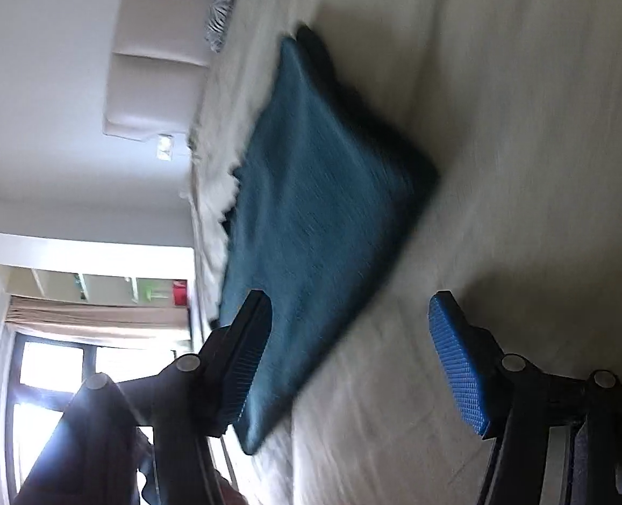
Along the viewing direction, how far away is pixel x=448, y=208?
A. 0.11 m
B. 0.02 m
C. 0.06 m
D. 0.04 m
A. 0.11 m
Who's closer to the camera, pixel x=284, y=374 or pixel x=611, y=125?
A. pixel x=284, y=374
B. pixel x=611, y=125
B. pixel x=611, y=125
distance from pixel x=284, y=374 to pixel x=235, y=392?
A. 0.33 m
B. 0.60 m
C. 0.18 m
C. 0.18 m
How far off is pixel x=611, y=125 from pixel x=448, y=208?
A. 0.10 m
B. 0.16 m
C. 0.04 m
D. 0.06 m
D. 0.06 m
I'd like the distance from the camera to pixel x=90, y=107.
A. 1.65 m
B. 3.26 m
A. 1.65 m
